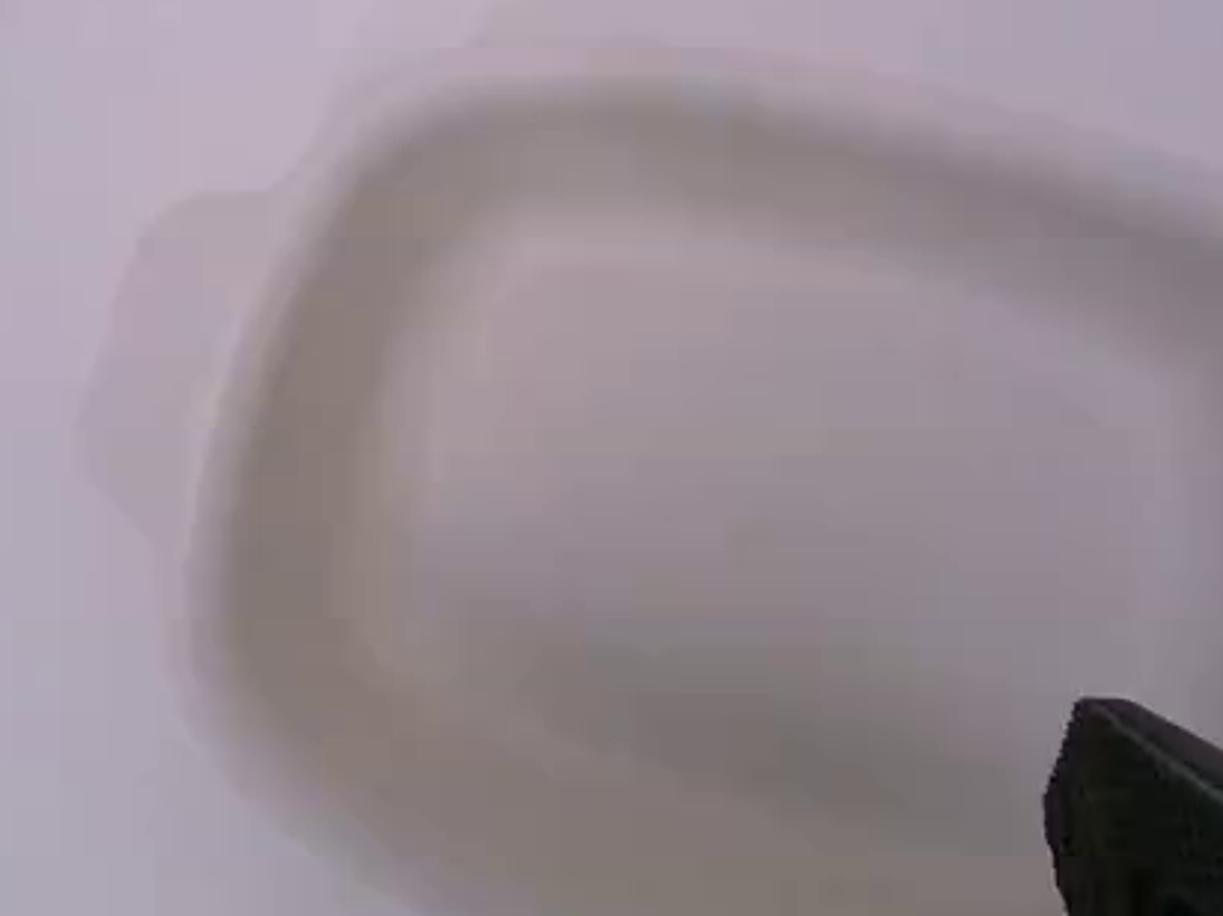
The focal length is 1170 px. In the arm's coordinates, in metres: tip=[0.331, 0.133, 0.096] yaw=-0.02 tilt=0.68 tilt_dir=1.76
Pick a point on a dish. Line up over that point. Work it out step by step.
Dish: pixel (787, 483)
Going straight down, the gripper lands at: (616, 669)
Error right in the image ≈ 0.033 m
Error up in the image ≈ 0.034 m
Image right, in the arm's axes = (cos(yaw), sin(yaw)) = (cos(-0.02), sin(-0.02)) = (1.000, -0.020)
Image up, in the arm's axes = (-sin(yaw), cos(yaw)) = (0.020, 1.000)
Move = error right * image right + error up * image up = 0.033 * (1.000, -0.020) + 0.034 * (0.020, 1.000) = (0.034, 0.033) m
New position = tip + move = (0.331, 0.133) + (0.034, 0.033) = (0.365, 0.166) m
Length of the move = sqrt(0.034^2 + 0.033^2) = 0.047 m
Lined up to begin with (within 0.02 m)? 0.047 >= 0.02, so no
